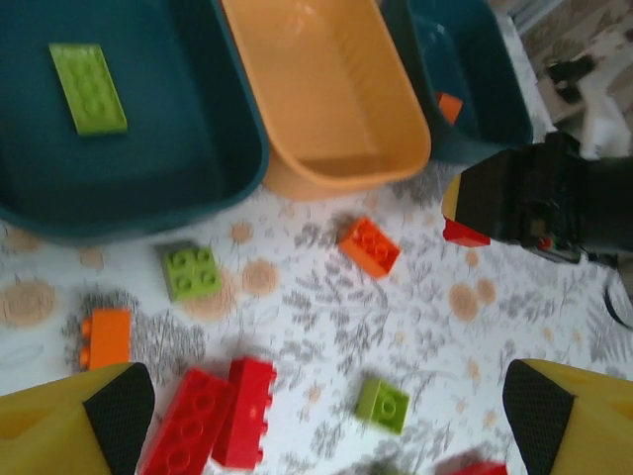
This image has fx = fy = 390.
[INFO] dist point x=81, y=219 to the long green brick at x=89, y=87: 9 cm
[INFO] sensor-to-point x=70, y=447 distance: 7 cm
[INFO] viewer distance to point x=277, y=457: 26 cm
